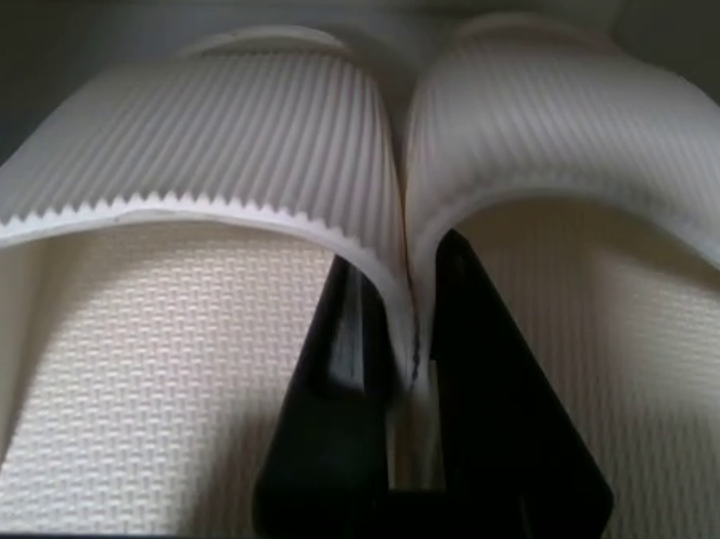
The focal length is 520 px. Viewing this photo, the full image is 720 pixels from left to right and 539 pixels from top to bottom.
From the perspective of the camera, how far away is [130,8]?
189 millimetres

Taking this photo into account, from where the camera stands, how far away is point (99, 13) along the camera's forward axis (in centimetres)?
18.8

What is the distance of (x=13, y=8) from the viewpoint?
189 mm

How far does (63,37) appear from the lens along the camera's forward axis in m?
0.183

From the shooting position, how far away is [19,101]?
0.170 m
